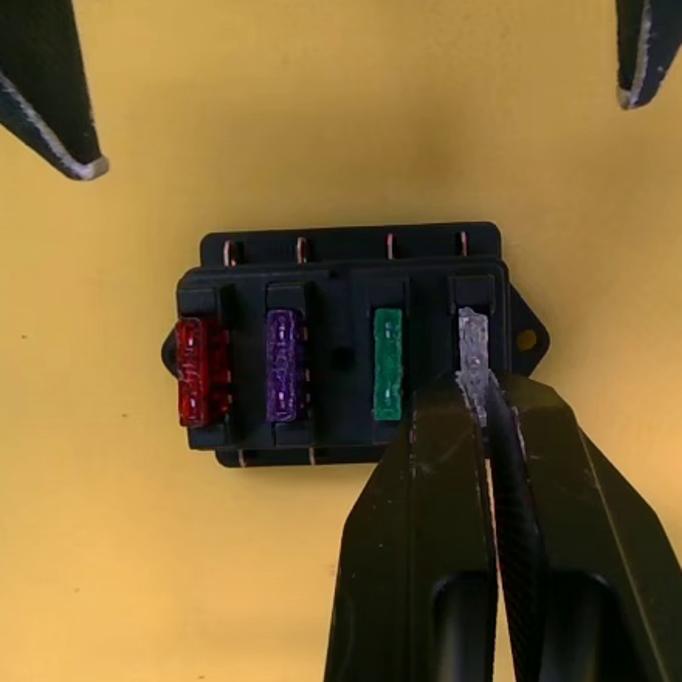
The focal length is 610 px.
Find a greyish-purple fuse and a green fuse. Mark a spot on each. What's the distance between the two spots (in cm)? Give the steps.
Greyish-purple fuse: pixel (285, 327), depth ~ 11.5 cm
Green fuse: pixel (388, 320), depth ~ 11.1 cm
Difference in the image plane ~ 2.0 cm
Depth difference = 11.5 - 11.1 = 0.4 cm
Total distance = sqrt(difference in the image plane**2 + depth difference**2) = sqrt(2.0**2 + 0.4**2) = 2.0 cm
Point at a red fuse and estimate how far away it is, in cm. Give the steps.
Location: (202, 340)
Opposite edges: (201, 317), (206, 426)
Size in the image = sqrt((206 - 201)**2 + (426 - 317)**2) = 109 px
Actual size ~ 2.1 cm
Depth = focal length * actual size / size in the image = 610 * 2.1 / 109 = 11.8 cm
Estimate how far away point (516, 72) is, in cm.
13.1
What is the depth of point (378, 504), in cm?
6.5
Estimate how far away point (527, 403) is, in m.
0.08
